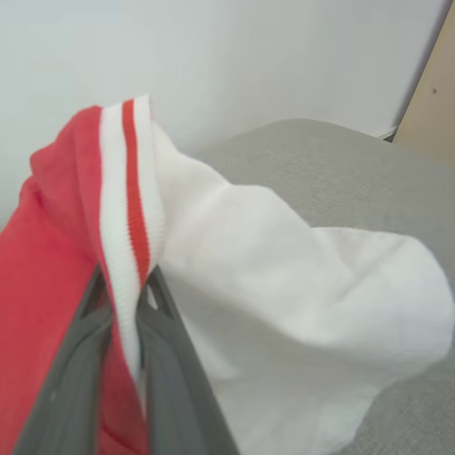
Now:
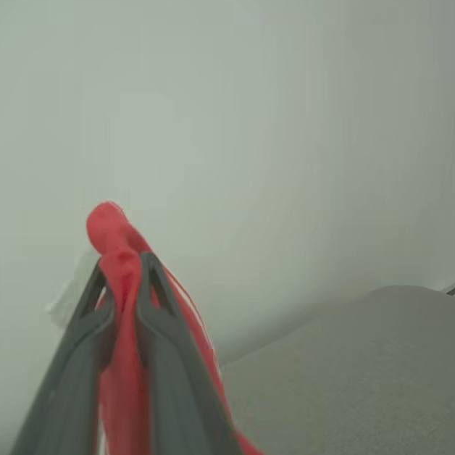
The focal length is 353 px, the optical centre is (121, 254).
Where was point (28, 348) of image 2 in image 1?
out of view
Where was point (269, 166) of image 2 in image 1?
out of view
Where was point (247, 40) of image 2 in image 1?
out of view
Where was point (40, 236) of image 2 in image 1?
out of view
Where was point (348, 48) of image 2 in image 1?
out of view
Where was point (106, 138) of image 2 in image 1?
out of view
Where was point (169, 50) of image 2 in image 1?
out of view
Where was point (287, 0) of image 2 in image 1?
out of view
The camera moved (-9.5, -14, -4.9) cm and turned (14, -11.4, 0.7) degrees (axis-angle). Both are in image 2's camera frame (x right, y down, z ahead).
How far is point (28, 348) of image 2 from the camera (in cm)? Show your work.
Same point in image 1: out of view, so can't triangulate
Estimated depth: about 46.4 cm
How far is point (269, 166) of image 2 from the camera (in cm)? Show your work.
Same point in image 1: out of view, so can't triangulate
Estimated depth: about 53.4 cm
